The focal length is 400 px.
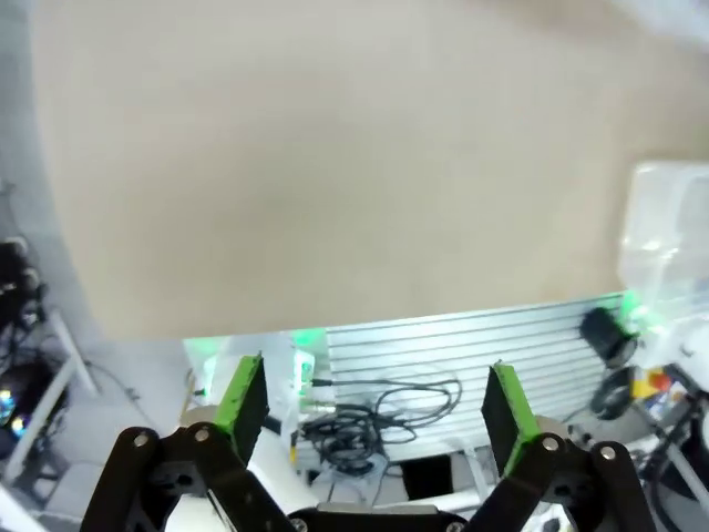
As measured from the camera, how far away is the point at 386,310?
468 millimetres

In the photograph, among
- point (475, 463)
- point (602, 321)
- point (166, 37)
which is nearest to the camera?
point (166, 37)

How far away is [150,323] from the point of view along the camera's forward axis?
0.45 meters

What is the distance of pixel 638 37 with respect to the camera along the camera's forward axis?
0.33 m

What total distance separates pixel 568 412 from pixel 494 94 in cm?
79.2

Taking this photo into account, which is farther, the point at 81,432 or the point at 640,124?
the point at 81,432

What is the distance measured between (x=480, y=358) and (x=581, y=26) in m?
0.58

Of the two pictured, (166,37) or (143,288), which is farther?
(143,288)

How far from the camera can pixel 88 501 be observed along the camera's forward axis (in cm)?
213.9

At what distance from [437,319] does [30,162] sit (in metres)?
1.49

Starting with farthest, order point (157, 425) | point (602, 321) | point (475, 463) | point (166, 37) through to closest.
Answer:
point (157, 425)
point (475, 463)
point (602, 321)
point (166, 37)

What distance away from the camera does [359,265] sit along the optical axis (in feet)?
1.44

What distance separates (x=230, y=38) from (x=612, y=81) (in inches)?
16.19

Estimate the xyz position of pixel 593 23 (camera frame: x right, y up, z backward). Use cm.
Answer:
(26.2, 27.3, -32.5)

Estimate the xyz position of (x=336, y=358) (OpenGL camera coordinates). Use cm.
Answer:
(-3.1, -14.7, -67.2)

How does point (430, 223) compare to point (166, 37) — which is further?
point (430, 223)

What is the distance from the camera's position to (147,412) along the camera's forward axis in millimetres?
1718

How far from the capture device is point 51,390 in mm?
1291

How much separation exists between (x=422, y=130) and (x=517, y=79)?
117mm

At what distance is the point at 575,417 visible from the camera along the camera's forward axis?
84.3cm

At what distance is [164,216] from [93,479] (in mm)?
2627

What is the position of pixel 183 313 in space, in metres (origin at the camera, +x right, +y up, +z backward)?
(-0.203, -0.049, -0.446)

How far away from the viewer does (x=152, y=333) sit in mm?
455
